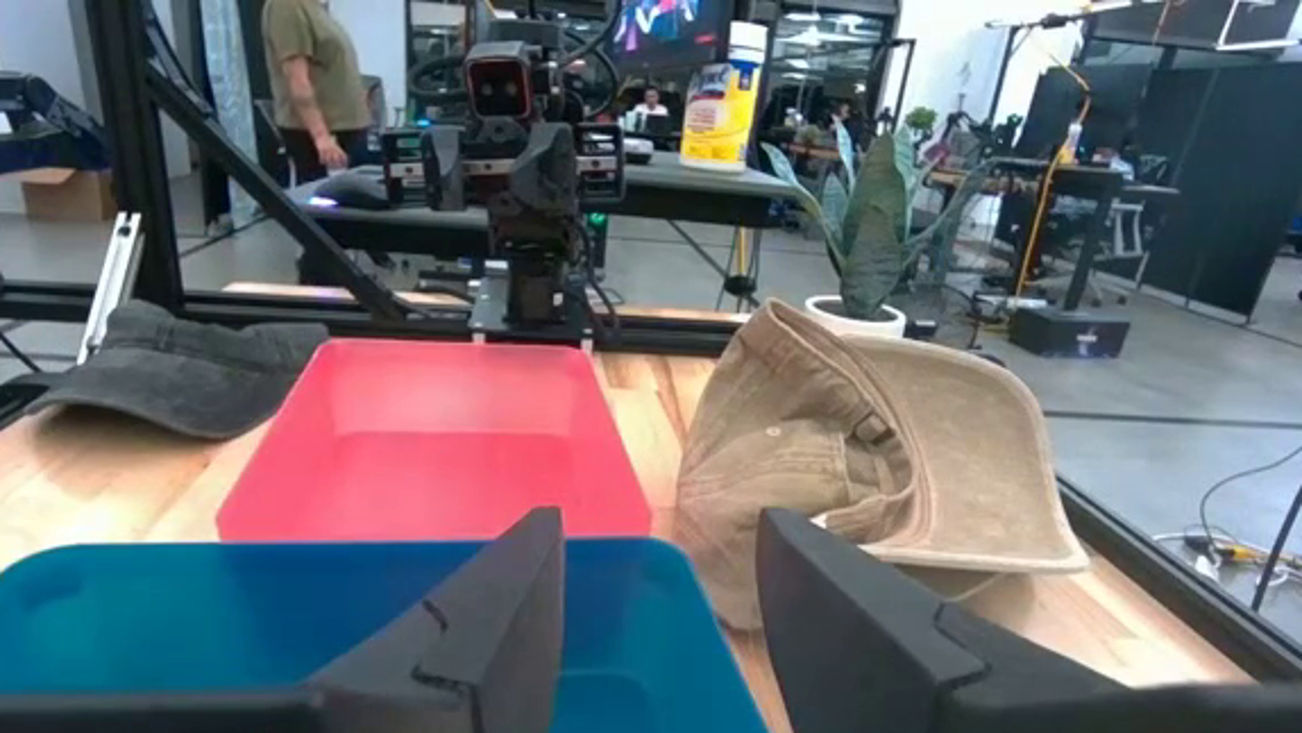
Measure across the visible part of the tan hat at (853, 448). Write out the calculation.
Real span ≈ 21.5 cm
Edges: (681, 477), (1041, 417)
Apparent span = √((1041 − 681)² + (477 − 417)²) = 365 px
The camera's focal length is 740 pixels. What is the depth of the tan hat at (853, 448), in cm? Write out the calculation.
Depth = focal length × real span ÷ apparent span = 740 × 21.5 ÷ 365 = 43.6 cm
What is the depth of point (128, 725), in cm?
3.4
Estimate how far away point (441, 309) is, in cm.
78.9
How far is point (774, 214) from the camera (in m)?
1.133
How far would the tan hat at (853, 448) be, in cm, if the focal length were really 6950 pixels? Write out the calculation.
Depth = focal length × real span ÷ apparent span = 6950 × 21.5 ÷ 365 = 409.4 cm
